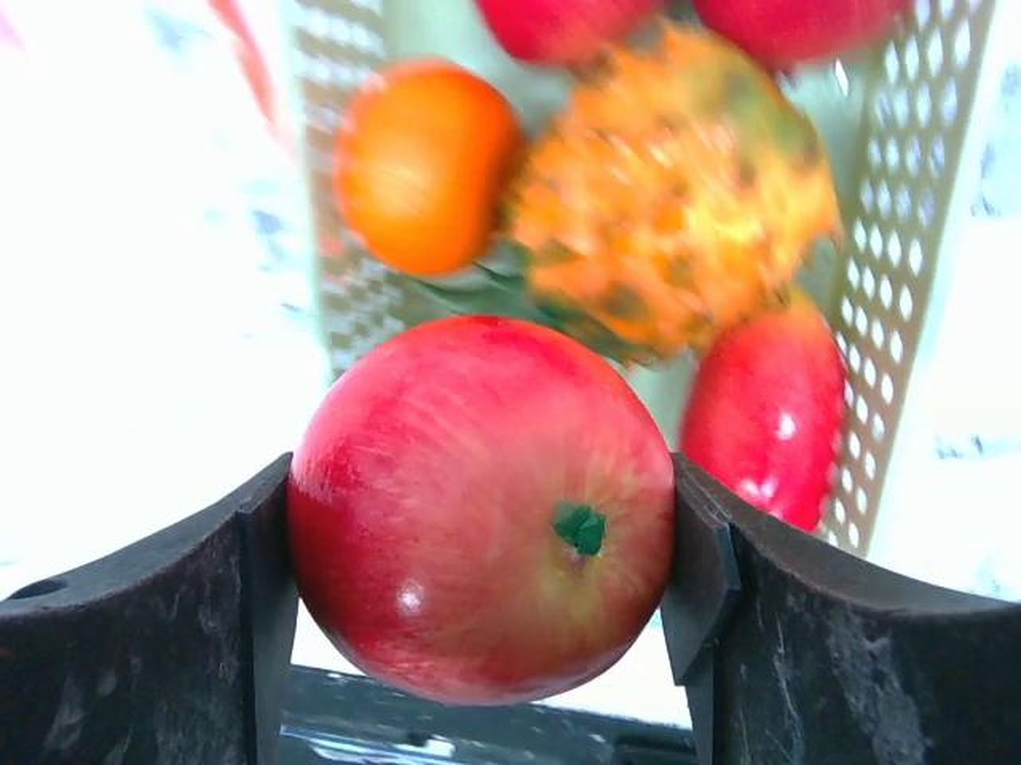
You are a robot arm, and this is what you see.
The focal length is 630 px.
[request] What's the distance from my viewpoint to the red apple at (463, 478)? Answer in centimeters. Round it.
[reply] Roughly 10 cm
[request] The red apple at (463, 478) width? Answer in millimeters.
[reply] Roughly 68 mm
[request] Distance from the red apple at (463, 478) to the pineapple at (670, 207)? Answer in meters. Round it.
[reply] Roughly 0.11 m
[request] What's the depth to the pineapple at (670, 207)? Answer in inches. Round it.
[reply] Roughly 7 in
